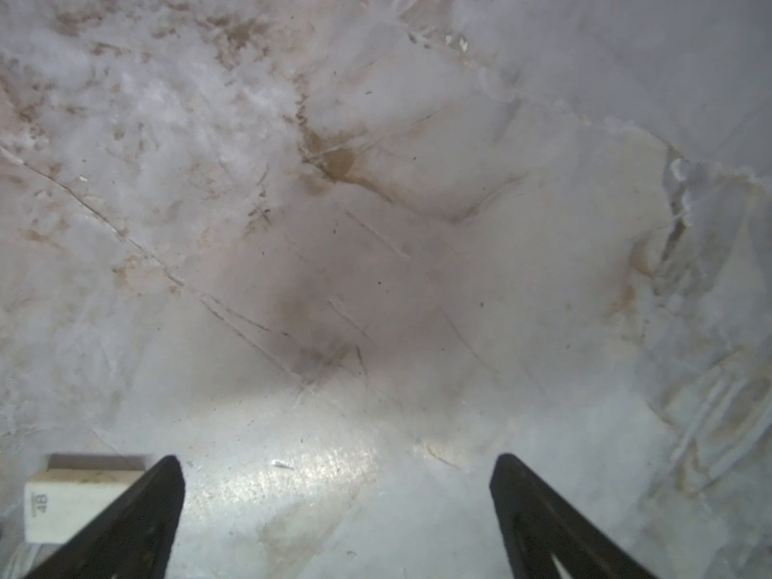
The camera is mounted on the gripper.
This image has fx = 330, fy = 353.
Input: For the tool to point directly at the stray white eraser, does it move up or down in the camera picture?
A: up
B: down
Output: B
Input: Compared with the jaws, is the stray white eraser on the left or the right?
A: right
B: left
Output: B
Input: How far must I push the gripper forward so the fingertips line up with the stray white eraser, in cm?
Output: 1.7 cm.
